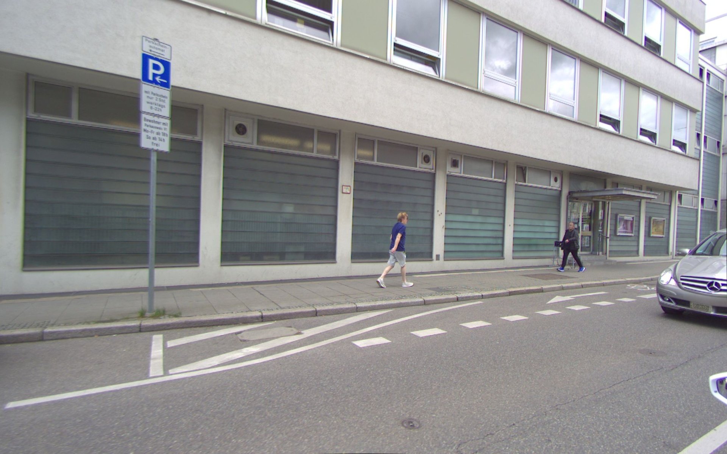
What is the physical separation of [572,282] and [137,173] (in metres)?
11.0

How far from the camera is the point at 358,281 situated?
8.91 metres

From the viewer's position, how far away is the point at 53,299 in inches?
248

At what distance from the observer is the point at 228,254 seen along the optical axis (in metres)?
8.68

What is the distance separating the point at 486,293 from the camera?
8456 millimetres

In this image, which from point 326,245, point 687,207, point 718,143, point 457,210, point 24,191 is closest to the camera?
point 24,191

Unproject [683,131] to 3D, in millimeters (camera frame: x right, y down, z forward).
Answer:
(16613, -4963, 19523)

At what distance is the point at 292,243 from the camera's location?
947cm

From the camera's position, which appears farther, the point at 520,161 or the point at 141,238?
the point at 520,161

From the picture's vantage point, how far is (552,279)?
10.2 meters

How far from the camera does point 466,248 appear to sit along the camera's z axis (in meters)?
12.6

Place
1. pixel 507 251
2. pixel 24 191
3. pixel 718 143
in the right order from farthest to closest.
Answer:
pixel 718 143 > pixel 507 251 > pixel 24 191

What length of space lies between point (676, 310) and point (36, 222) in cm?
1222

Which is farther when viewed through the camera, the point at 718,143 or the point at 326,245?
the point at 718,143

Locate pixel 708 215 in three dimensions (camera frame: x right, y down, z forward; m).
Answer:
(21.86, -0.85, 23.84)

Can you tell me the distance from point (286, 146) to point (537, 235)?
10.6 meters

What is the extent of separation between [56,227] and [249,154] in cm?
393

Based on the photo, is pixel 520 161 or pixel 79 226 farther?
pixel 520 161

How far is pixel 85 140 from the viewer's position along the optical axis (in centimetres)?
714

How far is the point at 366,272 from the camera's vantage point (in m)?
10.4

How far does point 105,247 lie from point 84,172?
144cm

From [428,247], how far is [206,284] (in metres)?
6.61

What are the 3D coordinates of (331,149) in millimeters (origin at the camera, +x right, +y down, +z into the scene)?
(-930, -2099, 10113)
